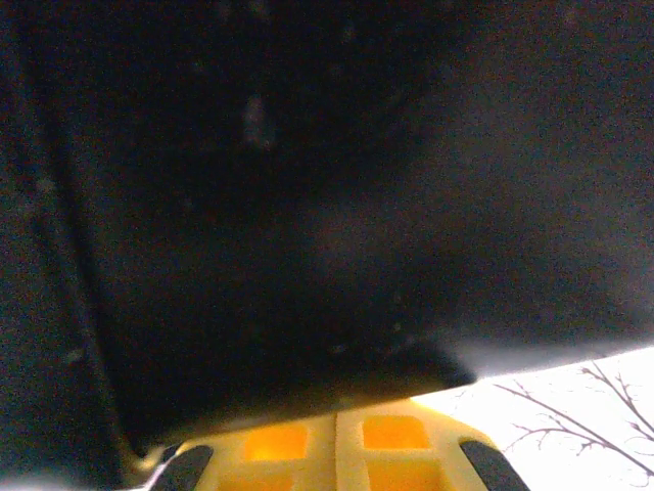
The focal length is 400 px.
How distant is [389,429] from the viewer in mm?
72

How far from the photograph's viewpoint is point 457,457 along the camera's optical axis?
0.059 m

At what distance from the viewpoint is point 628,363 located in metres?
0.066

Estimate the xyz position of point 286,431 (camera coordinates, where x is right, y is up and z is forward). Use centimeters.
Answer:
(-0.8, -3.3, 7.1)

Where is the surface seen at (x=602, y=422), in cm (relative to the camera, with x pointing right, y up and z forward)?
(4.9, -3.2, 7.2)

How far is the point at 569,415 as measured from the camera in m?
0.079

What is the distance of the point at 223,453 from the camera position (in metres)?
0.062

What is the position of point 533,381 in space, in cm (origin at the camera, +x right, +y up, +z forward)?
(4.5, -3.0, 8.8)

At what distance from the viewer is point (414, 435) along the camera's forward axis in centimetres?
7.1

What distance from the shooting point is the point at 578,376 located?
7.6cm

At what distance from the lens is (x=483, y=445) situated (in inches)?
2.46

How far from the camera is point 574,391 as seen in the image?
0.077m
